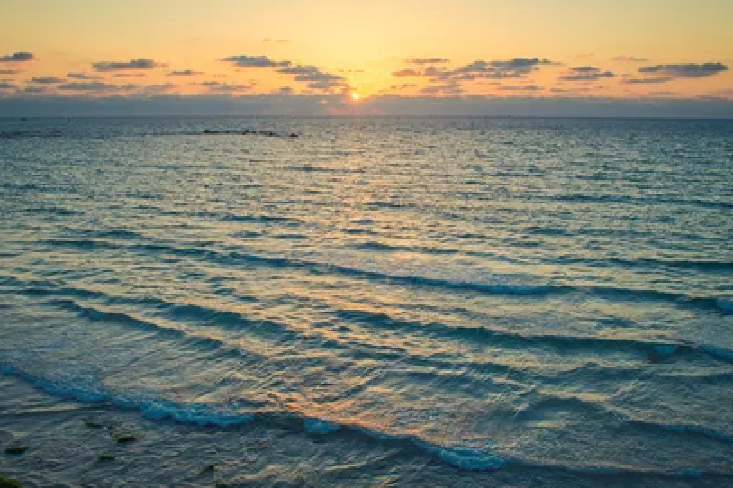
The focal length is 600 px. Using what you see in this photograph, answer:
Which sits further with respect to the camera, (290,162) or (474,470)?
(290,162)

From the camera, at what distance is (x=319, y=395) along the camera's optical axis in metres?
13.5

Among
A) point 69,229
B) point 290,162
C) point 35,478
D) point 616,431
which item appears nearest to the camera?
point 35,478

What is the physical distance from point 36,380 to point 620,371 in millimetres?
13962

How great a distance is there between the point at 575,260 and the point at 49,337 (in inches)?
784

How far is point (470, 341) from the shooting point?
55.1 feet

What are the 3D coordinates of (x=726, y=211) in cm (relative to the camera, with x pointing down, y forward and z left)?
(-199, 3735, -2223)

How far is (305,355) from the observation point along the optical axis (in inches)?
623

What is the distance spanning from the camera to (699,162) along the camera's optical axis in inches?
2860

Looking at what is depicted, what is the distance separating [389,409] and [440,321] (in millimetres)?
5891

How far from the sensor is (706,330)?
17571mm

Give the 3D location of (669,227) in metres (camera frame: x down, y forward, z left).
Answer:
(-0.86, 32.36, -16.18)

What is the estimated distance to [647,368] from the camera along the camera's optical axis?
15.0m

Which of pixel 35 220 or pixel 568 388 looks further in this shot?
pixel 35 220

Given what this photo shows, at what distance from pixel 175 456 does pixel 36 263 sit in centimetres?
1806

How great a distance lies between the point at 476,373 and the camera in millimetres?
14710

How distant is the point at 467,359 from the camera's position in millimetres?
15522

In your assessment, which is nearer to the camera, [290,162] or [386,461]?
[386,461]

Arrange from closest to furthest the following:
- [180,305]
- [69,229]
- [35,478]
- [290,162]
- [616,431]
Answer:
[35,478]
[616,431]
[180,305]
[69,229]
[290,162]

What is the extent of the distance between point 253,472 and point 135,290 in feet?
42.1

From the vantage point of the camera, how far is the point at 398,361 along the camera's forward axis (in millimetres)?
15522

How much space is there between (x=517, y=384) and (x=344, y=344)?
4838mm

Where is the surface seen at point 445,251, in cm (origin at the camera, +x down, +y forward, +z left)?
(34, 2783, -365)
